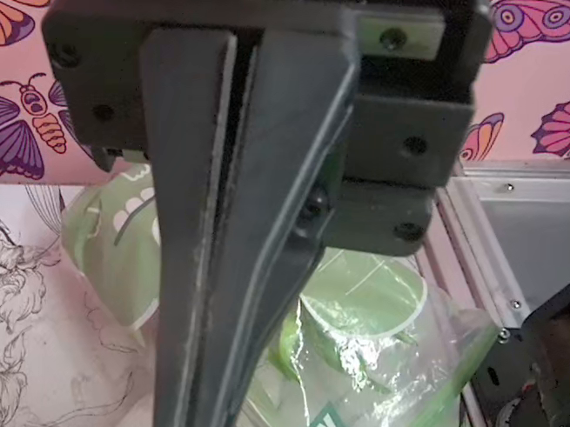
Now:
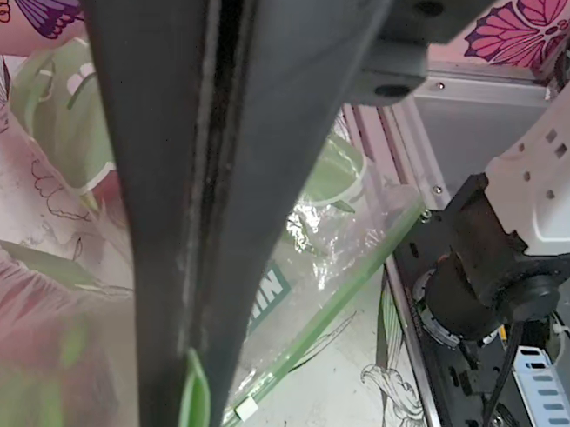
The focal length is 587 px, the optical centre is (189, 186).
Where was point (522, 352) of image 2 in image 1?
out of view
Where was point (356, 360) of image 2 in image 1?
out of view
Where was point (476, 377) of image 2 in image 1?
out of view
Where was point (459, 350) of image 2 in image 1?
out of view
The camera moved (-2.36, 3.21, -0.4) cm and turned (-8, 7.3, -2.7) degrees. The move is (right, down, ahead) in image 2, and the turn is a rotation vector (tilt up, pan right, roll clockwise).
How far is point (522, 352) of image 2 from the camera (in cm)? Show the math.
Same point in image 1: out of view, so can't triangulate
Depth ≈ 50.8 cm
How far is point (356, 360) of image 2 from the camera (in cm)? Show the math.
Same point in image 1: out of view, so can't triangulate
Depth ≈ 47.9 cm
